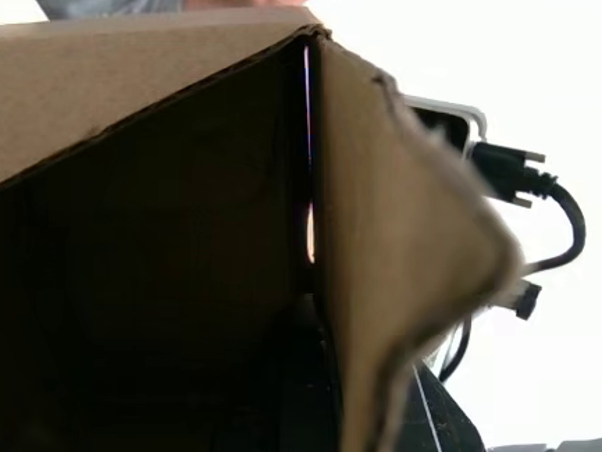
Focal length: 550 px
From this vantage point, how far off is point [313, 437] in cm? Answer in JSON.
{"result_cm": 6.1}
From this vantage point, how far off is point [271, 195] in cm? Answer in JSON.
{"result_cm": 10.1}
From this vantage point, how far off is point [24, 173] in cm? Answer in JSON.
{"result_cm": 5.1}
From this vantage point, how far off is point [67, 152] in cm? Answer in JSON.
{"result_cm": 5.2}
